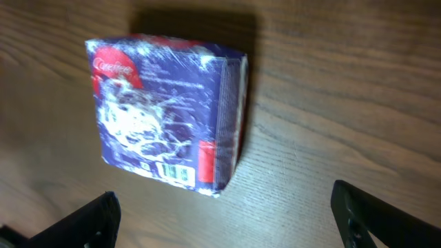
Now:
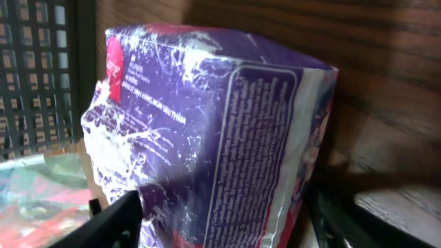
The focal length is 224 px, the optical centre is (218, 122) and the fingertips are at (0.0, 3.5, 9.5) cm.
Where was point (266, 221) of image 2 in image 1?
[235, 125]
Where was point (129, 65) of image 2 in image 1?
[141, 64]
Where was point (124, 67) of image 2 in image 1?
[136, 66]
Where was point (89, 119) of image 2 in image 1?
[121, 102]
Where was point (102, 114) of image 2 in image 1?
[133, 96]
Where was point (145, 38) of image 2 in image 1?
[156, 48]
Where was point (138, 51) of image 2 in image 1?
[151, 56]
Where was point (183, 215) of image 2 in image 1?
[204, 130]
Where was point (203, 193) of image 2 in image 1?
[214, 115]
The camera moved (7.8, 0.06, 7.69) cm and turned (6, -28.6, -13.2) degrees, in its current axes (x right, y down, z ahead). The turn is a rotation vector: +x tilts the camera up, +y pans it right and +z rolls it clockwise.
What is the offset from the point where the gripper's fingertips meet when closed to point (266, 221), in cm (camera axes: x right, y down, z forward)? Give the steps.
Same point in image 1: (235, 125)
Lens distortion: small
With the camera's turn undone = (235, 125) rotated by (-6, 28.6, 13.2) degrees = (358, 171)
Parallax in x = 358 − 266 = 92 px
Pixels from centre = 358 − 218 = 140 px
Depth = (focal length × move right − pixels from centre × move ahead) ÷ parallax = (224 × 7.8 − 140 × 7.69) ÷ 92 = (1747.2 − 1076.6) ÷ 92 = 670.6 ÷ 92 = 7.3 cm
Right of the camera = (x − centre x) × depth ÷ focal length = (266 − 218) × 7.3 ÷ 224 = 1.6 cm
Down from the camera = (y − centre y) × depth ÷ focal length = (221 − 122) × 7.3 ÷ 224 = 3.2 cm
From the fingertips = (right, down, depth) − fingertips = (1.6, 3.2, 7.3) − (0.0, 3.5, 9.5) = (1.6, -0.3, -2.2) cm
Is that point where the fingertips would close? maybe
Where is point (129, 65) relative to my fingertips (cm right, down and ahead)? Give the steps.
Same point in image 1: (141, 64)
Lens distortion: small
With the camera's turn undone = (141, 64) rotated by (-6, 28.6, 13.2) degrees = (267, 88)
Parallax in x = 267 − 129 = 138 px
Pixels from centre = 267 − 218 = 49 px
Depth = (focal length × move right − pixels from centre × move ahead) ÷ parallax = (224 × 7.8 − 49 × 7.69) ÷ 138 = (1747.2 − 376.81) ÷ 138 = 1370.39 ÷ 138 = 9.9 cm
Right of the camera = (x − centre x) × depth ÷ focal length = (129 − 218) × 9.9 ÷ 224 = -3.9 cm
Down from the camera = (y − centre y) × depth ÷ focal length = (65 − 122) × 9.9 ÷ 224 = -2.5 cm
From the fingertips = (right, down, depth) − fingertips = (-3.9, -2.5, 9.9) − (0.0, 3.5, 9.5) = (-3.9, -6.0, 0.4) cm
Is that point where the fingertips would close? no
